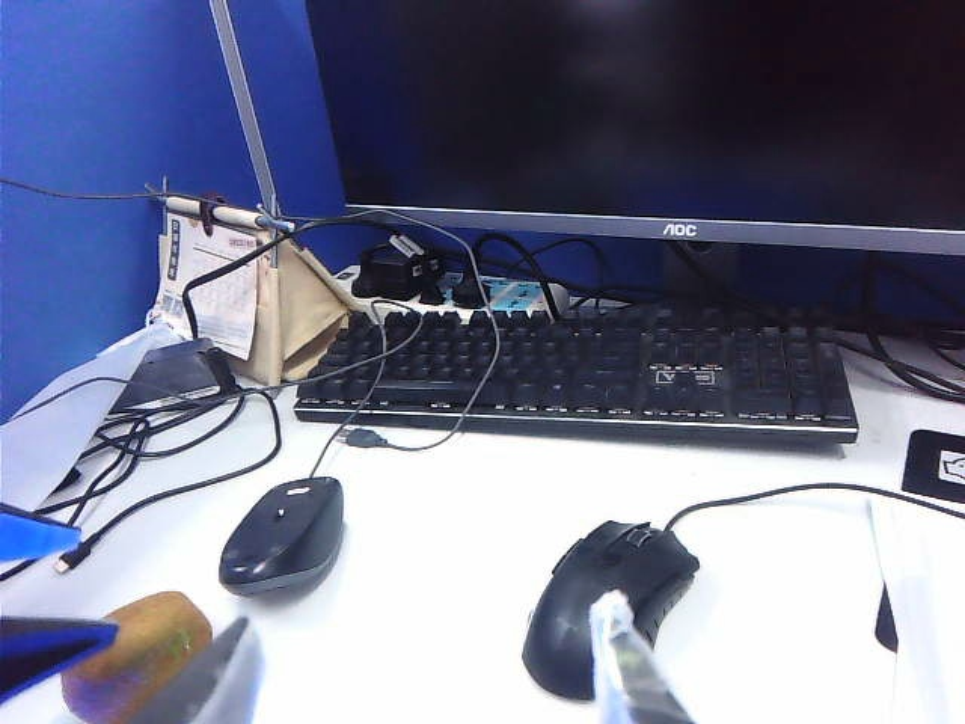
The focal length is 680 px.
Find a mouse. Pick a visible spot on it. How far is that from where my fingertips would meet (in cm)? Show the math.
Where the fingertips would meet: pixel (427, 626), depth ≈ 9.6 cm
Mouse: pixel (287, 543), depth ≈ 39.5 cm
Forward = object depth - fingertip depth = 39.5 - 9.6 = 29.9 cm
Right of the fingertips ≈ -10.8 cm
Down from the fingertips ≈ 6.9 cm
Straight-line distance = √(forward² + right² + down²) = √(29.9² + (-10.8)² + 6.9²) = 32.5 cm
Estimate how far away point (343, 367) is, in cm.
58.6
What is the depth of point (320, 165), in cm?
78.8
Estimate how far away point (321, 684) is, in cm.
36.5
